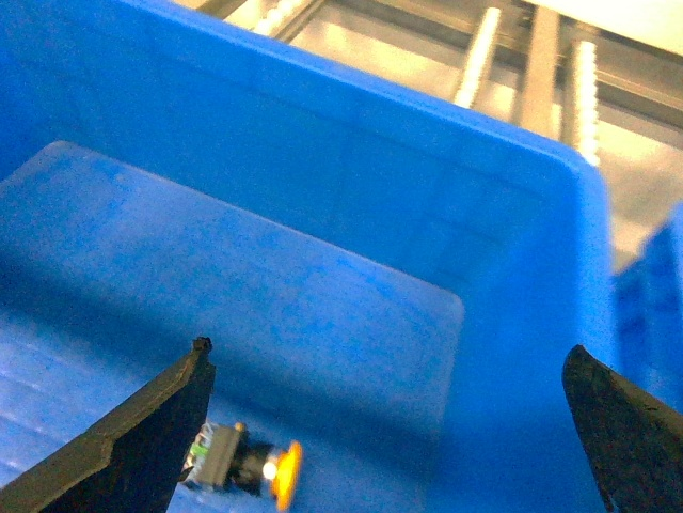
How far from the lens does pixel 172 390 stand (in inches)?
3.20

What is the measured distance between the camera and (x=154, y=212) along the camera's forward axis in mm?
354

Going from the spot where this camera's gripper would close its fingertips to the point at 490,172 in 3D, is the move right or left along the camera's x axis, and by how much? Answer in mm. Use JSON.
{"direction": "right", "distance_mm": 73}

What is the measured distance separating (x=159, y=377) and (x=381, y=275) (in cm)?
27.7

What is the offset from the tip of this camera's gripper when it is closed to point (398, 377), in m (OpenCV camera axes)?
(0.027, 0.058, 0.214)

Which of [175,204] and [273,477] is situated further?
[175,204]

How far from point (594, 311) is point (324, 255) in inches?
8.47

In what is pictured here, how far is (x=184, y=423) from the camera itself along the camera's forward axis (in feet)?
0.282

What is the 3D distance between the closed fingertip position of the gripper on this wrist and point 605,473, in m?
0.049

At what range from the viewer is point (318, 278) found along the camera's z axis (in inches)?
13.61

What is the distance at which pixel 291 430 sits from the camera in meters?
0.286

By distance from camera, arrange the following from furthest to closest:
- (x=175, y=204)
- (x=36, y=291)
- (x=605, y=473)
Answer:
(x=175, y=204), (x=36, y=291), (x=605, y=473)

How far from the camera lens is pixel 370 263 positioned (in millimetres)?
358

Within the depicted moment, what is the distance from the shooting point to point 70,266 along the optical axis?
32.2cm

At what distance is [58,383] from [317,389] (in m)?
0.167

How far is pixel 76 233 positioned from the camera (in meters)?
0.336

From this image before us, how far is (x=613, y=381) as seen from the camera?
8.6cm

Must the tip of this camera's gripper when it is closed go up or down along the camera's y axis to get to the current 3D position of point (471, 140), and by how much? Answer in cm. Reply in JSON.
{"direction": "up", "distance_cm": 9.3}

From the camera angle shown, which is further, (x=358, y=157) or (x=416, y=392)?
(x=416, y=392)

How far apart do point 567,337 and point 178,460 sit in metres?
0.166

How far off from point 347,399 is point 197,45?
0.801ft

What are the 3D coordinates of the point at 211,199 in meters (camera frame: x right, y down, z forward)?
(-0.117, -0.058, 0.368)

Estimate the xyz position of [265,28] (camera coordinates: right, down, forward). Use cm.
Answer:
(-12.8, -36.8, 65.8)

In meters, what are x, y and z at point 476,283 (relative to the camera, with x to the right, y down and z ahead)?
(0.097, 0.012, 0.329)

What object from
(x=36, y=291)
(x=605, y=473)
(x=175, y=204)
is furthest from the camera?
(x=175, y=204)

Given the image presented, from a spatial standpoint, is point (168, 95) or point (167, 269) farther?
point (167, 269)

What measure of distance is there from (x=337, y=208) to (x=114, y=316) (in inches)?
7.02
